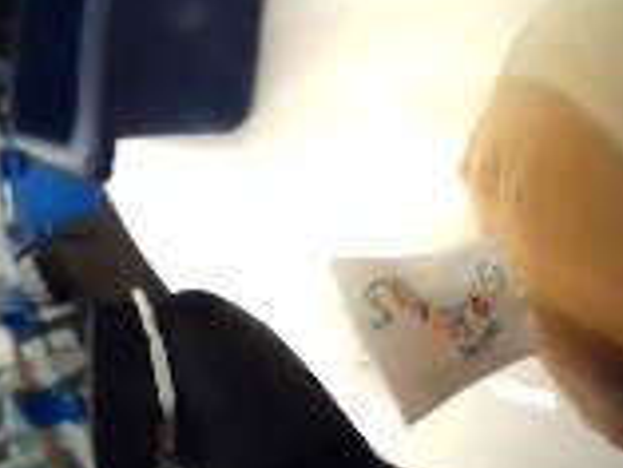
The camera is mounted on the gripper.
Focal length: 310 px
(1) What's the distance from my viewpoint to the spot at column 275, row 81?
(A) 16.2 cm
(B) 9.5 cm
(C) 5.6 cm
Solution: (A)
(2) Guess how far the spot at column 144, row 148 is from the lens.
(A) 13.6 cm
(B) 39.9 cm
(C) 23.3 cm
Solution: (C)
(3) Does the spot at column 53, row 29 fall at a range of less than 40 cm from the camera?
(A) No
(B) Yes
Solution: (B)
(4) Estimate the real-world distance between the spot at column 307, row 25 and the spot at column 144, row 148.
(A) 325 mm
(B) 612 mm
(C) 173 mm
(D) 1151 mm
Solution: (C)
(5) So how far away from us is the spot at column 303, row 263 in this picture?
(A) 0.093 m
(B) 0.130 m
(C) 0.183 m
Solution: (C)
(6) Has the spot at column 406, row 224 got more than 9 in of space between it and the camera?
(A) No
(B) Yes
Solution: (A)
